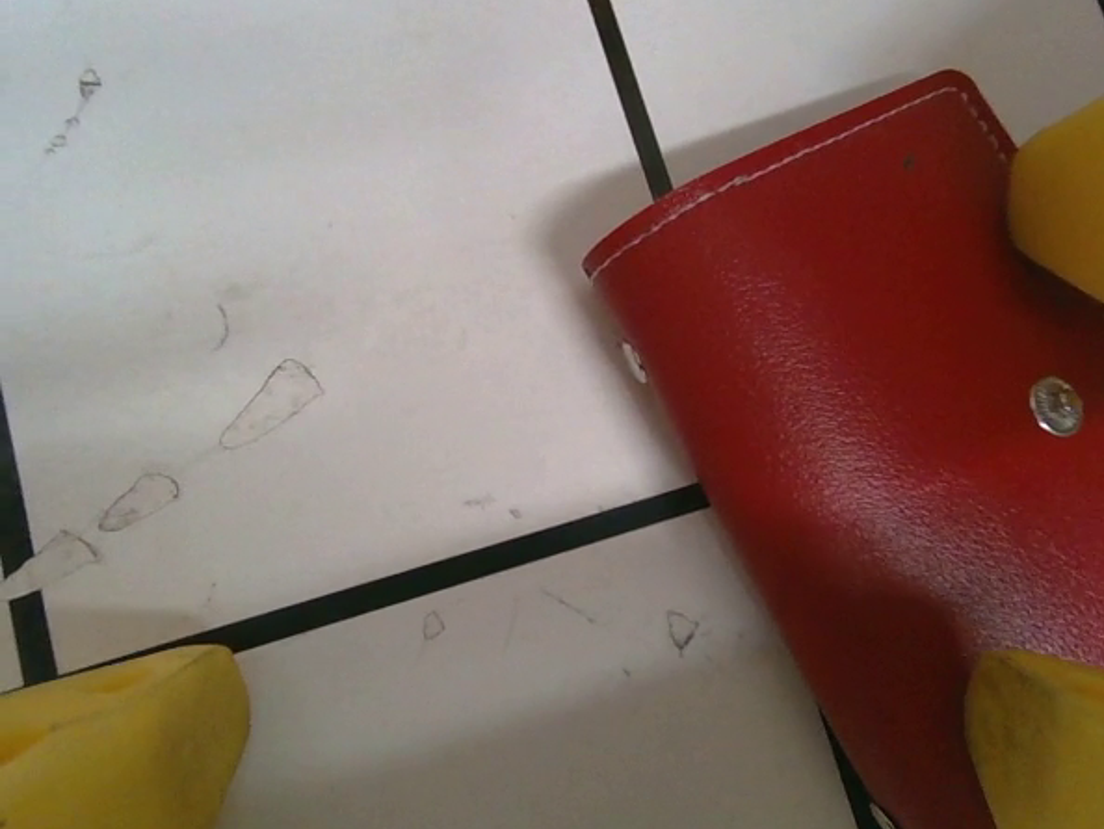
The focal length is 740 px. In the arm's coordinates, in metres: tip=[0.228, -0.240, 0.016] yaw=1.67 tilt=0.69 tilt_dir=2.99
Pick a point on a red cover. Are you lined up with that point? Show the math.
Red cover: at (837, 318)
Going straight down, the gripper lands at: (588, 674)
Error right in the image: about 0.031 m
Error up in the image: about 0.048 m
Image right, in the arm's axes = (cos(yaw), sin(yaw)) = (cos(1.67), sin(1.67)) = (-0.099, 0.995)
Image up, in the arm's axes = (-sin(yaw), cos(yaw)) = (-0.995, -0.099)
Move = error right * image right + error up * image up = 0.031 * (-0.099, 0.995) + 0.048 * (-0.995, -0.099) = (-0.051, 0.026) m
Target = tip + move = (0.228, -0.240) + (-0.051, 0.026) = (0.177, -0.214) m
Length of the move = sqrt((-0.051)^2 + 0.026^2) = 0.057 m
Lined up (within 0.02 m)? 0.057 >= 0.02, so no
